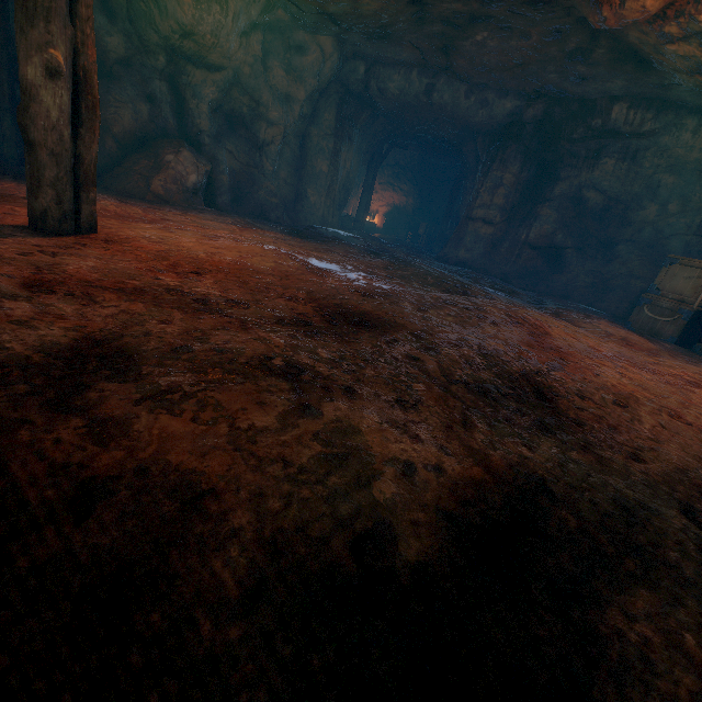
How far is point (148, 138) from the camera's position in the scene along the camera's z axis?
8758 millimetres

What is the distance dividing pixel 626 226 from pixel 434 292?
961 cm

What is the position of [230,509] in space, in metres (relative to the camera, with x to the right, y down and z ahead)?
(-0.35, 0.46, 1.02)

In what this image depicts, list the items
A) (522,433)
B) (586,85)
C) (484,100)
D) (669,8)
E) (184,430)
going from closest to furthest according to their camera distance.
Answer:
(184,430), (522,433), (669,8), (586,85), (484,100)

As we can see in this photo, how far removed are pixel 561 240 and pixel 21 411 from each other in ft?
43.1

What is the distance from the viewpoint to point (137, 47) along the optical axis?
8.07 metres

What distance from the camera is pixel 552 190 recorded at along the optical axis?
37.1ft

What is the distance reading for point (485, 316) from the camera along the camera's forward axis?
4242 mm

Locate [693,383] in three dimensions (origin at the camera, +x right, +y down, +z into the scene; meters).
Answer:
(4.10, 0.39, 4.20)

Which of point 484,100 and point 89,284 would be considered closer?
point 89,284

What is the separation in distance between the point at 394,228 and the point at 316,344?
20.8m

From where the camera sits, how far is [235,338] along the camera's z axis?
205cm

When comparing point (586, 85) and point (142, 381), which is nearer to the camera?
point (142, 381)

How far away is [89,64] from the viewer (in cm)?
311

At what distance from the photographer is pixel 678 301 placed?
724 centimetres

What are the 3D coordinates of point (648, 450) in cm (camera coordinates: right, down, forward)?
(184, 61, 217)

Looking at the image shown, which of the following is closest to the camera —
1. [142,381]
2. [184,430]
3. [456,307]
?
[184,430]

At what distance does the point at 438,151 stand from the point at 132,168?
13.9 m

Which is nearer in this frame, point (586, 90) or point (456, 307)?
point (456, 307)

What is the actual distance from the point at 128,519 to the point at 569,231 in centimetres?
1342

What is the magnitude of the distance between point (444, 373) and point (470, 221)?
11063 millimetres

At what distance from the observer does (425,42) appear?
29.7 ft

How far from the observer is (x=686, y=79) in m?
6.79
